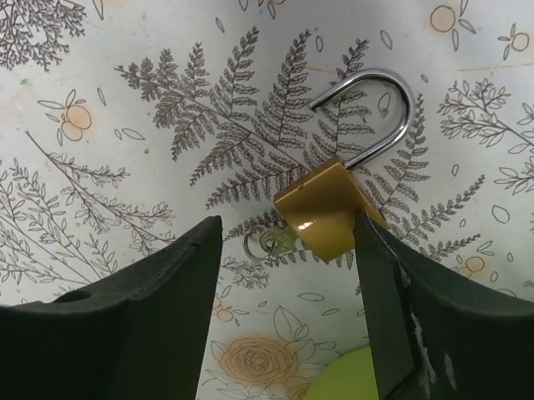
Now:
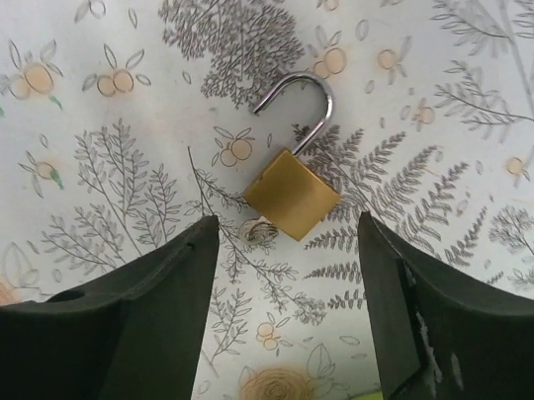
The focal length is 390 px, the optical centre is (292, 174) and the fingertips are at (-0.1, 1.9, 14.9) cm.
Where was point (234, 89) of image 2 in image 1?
[31, 49]
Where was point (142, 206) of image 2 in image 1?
[24, 208]
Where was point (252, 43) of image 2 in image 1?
out of view
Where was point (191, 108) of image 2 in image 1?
[3, 88]
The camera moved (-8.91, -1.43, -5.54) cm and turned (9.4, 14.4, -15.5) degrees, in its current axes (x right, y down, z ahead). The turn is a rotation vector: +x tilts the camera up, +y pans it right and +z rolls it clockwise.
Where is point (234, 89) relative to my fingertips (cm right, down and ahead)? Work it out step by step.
In image 1: (31, 49)
Lens distortion: small
Without the rotation = (31, 49) rotated by (-9.4, -14.4, 15.5) degrees = (-73, 9)
Shift in x = -73 - 234 = -307 px
Pixels from centre = -73 - 292 = -365 px
Depth = (focal length × move right - pixels from centre × move ahead) / shift = (390 × (-8.91) - (-365) × (-5.54)) / (-307) = (-3474.9 - 2022.1) / (-307) = -5497 / (-307) = 17.9 cm
Right of the camera = (x - centre x) × depth / focal length = (234 - 292) × 17.9 / 390 = -2.7 cm
Down from the camera = (y - centre y) × depth / focal length = (89 - 174) × 17.9 / 390 = -3.9 cm
Offset = (right, down, depth) - fingertips = (-2.7, -3.9, 17.9) - (-0.1, 1.9, 14.9) = (-2.6, -5.8, 3.0) cm
Would the fingertips close on that exact spot? no
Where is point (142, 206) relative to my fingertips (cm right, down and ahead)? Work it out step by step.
In image 1: (24, 208)
Lens distortion: small
Without the rotation = (24, 208) rotated by (-9.4, -14.4, 15.5) degrees = (-169, 181)
Shift in x = -169 - 142 = -311 px
Pixels from centre = -169 - 292 = -461 px
Depth = (focal length × move right - pixels from centre × move ahead) / shift = (390 × (-8.91) - (-461) × (-5.54)) / (-311) = (-3474.9 - 2553.94) / (-311) = -6028.84 / (-311) = 19.4 cm
Right of the camera = (x - centre x) × depth / focal length = (142 - 292) × 19.4 / 390 = -7.5 cm
Down from the camera = (y - centre y) × depth / focal length = (206 - 174) × 19.4 / 390 = 1.6 cm
Offset = (right, down, depth) - fingertips = (-7.5, 1.6, 19.4) - (-0.1, 1.9, 14.9) = (-7.4, -0.3, 4.5) cm
Would the fingertips close on that exact spot? no
